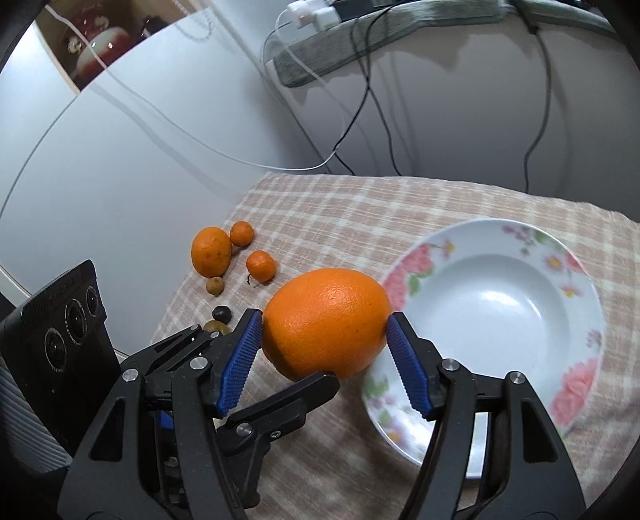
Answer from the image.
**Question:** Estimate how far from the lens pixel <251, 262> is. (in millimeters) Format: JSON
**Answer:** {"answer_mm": 279}

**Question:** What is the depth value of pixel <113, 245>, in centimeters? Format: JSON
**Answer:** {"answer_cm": 30.2}

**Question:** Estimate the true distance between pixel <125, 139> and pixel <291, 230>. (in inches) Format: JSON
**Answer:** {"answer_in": 12.8}

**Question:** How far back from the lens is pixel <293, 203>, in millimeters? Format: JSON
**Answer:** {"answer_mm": 365}

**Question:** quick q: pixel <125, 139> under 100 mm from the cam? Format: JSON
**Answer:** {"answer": false}

